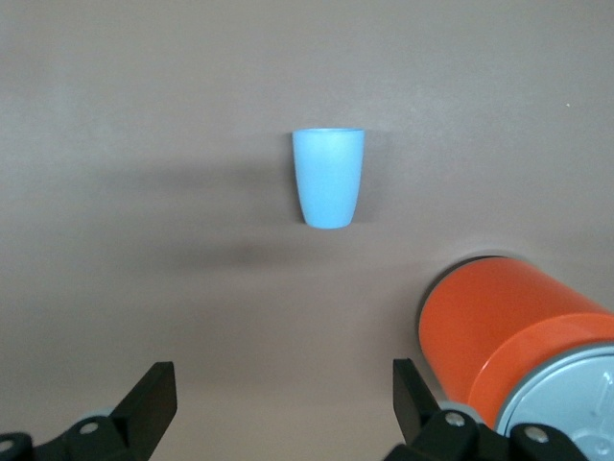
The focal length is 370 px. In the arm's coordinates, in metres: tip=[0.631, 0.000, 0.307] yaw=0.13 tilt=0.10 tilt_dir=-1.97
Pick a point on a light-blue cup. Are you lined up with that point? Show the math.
Light-blue cup: pixel (327, 153)
Going straight down, the gripper lands at: (311, 229)
Error right in the image ≈ 0.021 m
Error up in the image ≈ 0.093 m
Image right, in the arm's axes = (cos(yaw), sin(yaw)) = (cos(0.13), sin(0.13)) = (0.992, 0.130)
Image up, in the arm's axes = (-sin(yaw), cos(yaw)) = (-0.130, 0.992)
Move = error right × image right + error up × image up = 0.021 × (0.992, 0.130) + 0.093 × (-0.130, 0.992) = (0.009, 0.095) m
New position = tip + move = (0.631, 0.000) + (0.009, 0.095) = (0.640, 0.095) m
Distance to move = √(0.009² + 0.095²) = 0.095 m
Lined up (within 0.02 m)? 0.095 ≥ 0.02, so no
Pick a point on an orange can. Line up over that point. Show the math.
Orange can: pixel (497, 319)
Going straight down, the gripper lands at: (311, 229)
Error right in the image ≈ 0.178 m
Error up in the image ≈ -0.060 m
Image right, in the arm's axes = (cos(yaw), sin(yaw)) = (cos(0.13), sin(0.13)) = (0.992, 0.130)
Image up, in the arm's axes = (-sin(yaw), cos(yaw)) = (-0.130, 0.992)
Move = error right × image right + error up × image up = 0.178 × (0.992, 0.130) + (-0.060) × (-0.130, 0.992) = (0.184, -0.036) m
New position = tip + move = (0.631, 0.000) + (0.184, -0.036) = (0.815, -0.036) m
Distance to move = √(0.184² + (-0.036)²) = 0.187 m
Lined up already (within 0.02 m)? 0.187 ≥ 0.02, so no
